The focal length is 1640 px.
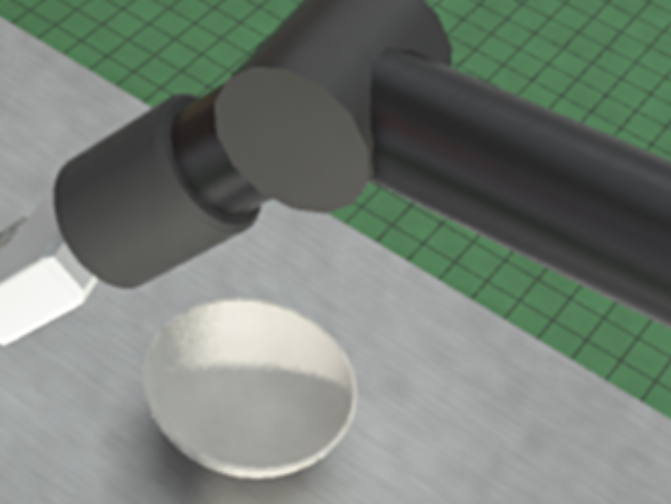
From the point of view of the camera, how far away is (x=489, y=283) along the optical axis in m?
2.17

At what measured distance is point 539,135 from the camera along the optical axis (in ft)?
2.01

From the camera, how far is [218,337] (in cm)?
113.2

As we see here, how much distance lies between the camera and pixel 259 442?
109.9 centimetres

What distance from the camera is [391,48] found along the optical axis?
2.157ft

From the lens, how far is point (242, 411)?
1.11 m

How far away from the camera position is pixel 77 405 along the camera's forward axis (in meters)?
1.10

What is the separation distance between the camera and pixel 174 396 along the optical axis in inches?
43.42

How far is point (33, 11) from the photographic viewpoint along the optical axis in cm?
237.7
